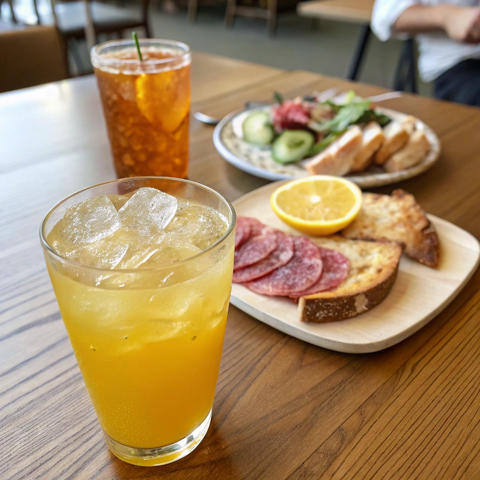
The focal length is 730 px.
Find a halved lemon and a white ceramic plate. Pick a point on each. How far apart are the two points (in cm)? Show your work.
Halved lemon: at (317, 204), depth: about 56.5 cm
White ceramic plate: at (284, 172), depth: about 65.4 cm
Difference in the image plane: about 3.9 cm
Depth difference = 65.4 - 56.5 = 8.9 cm
Straight-line distance = sqrt(difference in the image plane^2 + depth difference^2) = sqrt(3.9^2 + 8.9^2) = 9.7 cm
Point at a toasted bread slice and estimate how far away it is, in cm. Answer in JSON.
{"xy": [357, 282], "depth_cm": 50.1}
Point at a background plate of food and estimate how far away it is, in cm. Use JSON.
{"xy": [328, 141], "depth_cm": 67.6}
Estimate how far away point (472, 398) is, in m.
0.44
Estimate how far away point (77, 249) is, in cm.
39.6
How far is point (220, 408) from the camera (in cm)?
43.6
